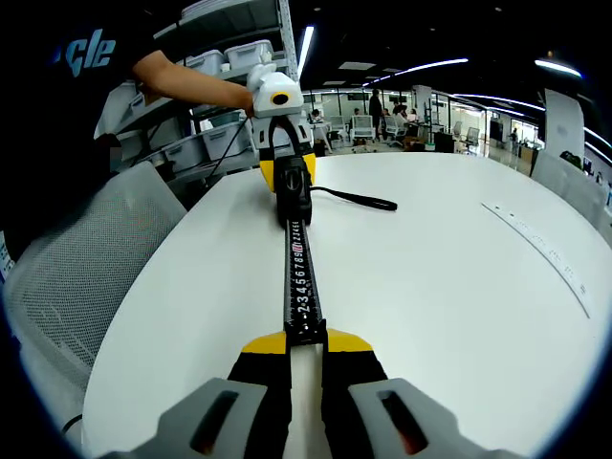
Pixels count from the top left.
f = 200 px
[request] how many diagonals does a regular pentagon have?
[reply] A regular pentagon has five diagonals.
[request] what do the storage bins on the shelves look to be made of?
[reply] Plastic, by the look of it.
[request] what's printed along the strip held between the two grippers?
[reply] It has a row of light numbers and tick marks on a black background, like a measuring tape.
[request] Can you see whether the dark numbered blade at pixel (x=299, y=277) or the spot at pixel (x=469, y=151) is farther from the camera?
[reply] spot at pixel (x=469, y=151)
[request] Measure the spot at pixel (x=469, y=151) to the dark numbered blade at pixel (x=299, y=277), straight line. Report lengths in inches.
[reply] 227.2
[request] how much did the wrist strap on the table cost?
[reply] Can't tell from the photo.
